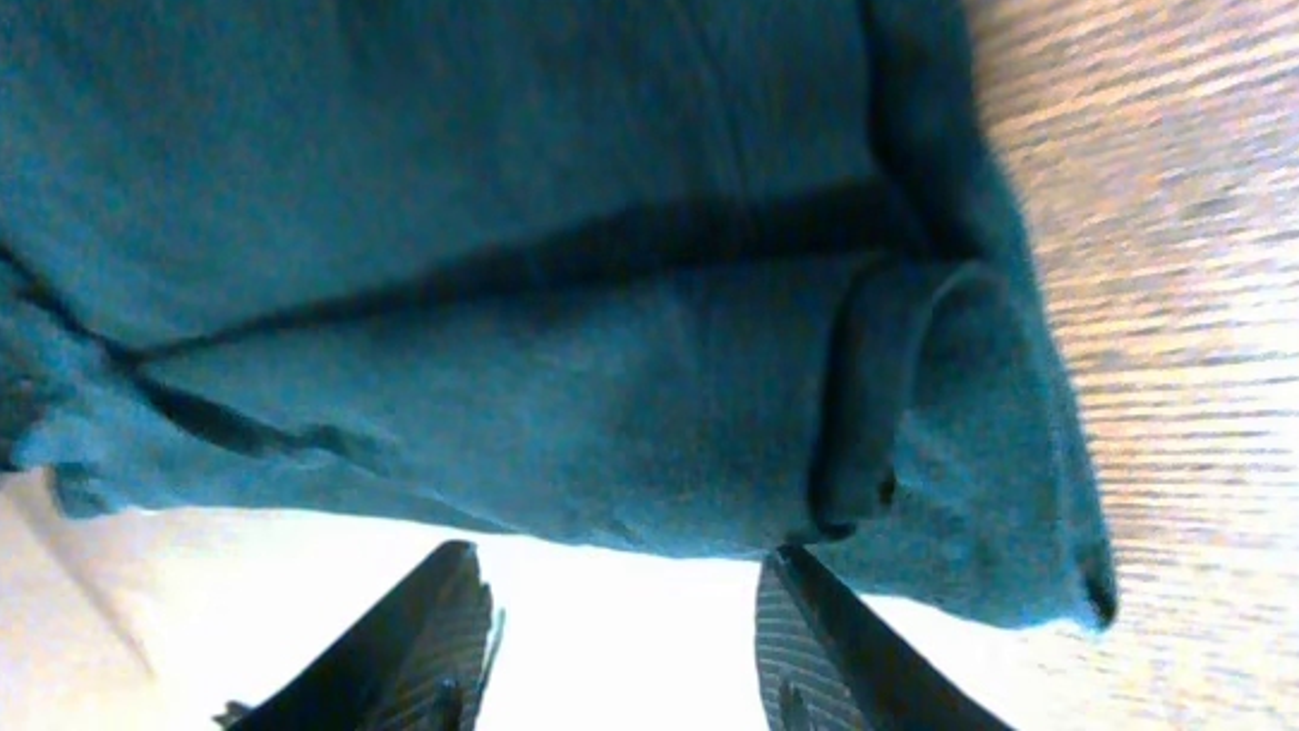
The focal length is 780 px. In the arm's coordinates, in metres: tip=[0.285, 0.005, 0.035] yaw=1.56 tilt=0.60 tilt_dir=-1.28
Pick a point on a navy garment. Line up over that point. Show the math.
Navy garment: pixel (458, 188)
Spot straight below the gripper: (732, 433)
Offset right in the picture ≈ -0.067 m
Offset up in the picture ≈ 0.016 m
Picture right, in the arm's axes = (cos(yaw), sin(yaw)) = (cos(1.56), sin(1.56)) = (0.011, 1.000)
Picture up, in the arm's axes = (-sin(yaw), cos(yaw)) = (-1.000, 0.011)
Move = offset right * picture right + offset up * picture up = -0.067 * (0.011, 1.000) + 0.016 * (-1.000, 0.011) = (-0.017, -0.067) m
Goal = tip + move = (0.285, 0.005) + (-0.017, -0.067) = (0.268, -0.062) m
Distance to move = sqrt((-0.017)^2 + (-0.067)^2) = 0.069 m
Lined up to begin with (within 0.02 m)? 0.069 >= 0.02, so no
